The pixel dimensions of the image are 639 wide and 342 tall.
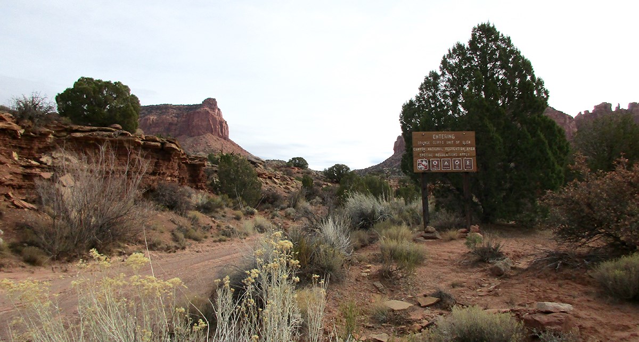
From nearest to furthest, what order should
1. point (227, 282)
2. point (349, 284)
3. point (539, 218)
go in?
point (227, 282) < point (349, 284) < point (539, 218)

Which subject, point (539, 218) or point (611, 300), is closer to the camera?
point (611, 300)

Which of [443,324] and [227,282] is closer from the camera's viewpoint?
[227,282]

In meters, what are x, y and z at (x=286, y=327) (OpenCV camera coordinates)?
(-0.21, 1.01, 2.41)

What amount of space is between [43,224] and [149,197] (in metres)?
7.32

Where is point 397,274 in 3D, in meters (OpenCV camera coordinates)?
(1.30, 1.72, 6.23)

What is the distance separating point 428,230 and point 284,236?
5275 mm

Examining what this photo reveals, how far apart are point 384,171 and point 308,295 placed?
1713 inches

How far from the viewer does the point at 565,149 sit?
12953mm

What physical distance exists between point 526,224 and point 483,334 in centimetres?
1030

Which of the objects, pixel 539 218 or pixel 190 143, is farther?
pixel 190 143

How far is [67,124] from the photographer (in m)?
16.4

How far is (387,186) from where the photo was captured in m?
18.4

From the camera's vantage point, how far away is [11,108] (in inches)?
571

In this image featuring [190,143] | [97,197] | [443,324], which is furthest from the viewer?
[190,143]

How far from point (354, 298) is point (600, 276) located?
3102mm

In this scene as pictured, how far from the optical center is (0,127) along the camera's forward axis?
12461 mm

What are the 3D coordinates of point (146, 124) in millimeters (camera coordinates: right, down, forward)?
(-31102, -8313, 67250)

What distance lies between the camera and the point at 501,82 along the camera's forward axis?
13.2 meters

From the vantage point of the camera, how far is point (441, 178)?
13602mm

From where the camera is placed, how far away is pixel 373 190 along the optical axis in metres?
18.5

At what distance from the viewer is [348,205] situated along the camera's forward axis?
12859 millimetres

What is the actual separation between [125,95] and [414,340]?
2471 cm
